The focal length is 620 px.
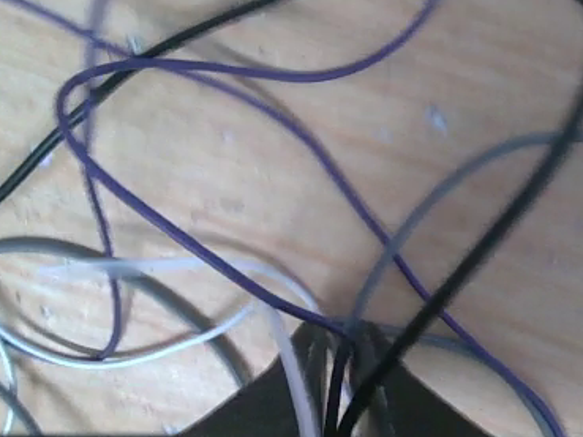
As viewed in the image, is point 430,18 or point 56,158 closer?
point 430,18

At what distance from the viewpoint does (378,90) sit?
13.5 cm

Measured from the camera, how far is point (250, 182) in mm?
145

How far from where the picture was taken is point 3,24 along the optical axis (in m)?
0.144

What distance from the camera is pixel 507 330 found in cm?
14.4

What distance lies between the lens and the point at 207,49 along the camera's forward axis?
0.456 feet

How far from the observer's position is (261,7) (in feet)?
0.442

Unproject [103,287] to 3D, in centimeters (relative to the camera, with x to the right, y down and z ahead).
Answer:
(-4.7, 1.7, 15.7)

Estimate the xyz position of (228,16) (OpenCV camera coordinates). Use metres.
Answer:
(-0.014, -0.043, 0.136)

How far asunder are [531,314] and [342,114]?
0.215 feet

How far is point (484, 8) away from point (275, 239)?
6.9 centimetres

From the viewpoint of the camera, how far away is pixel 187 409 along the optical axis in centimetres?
16.3

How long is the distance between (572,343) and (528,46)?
0.231ft

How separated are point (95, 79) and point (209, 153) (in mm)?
30

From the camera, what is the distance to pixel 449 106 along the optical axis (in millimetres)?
134

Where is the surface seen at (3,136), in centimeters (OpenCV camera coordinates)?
(-6.7, -1.9, 15.1)

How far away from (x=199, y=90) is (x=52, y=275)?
6.0 cm

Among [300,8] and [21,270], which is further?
[21,270]

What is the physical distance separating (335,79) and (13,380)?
0.116m

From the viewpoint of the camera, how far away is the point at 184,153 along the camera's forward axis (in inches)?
5.73
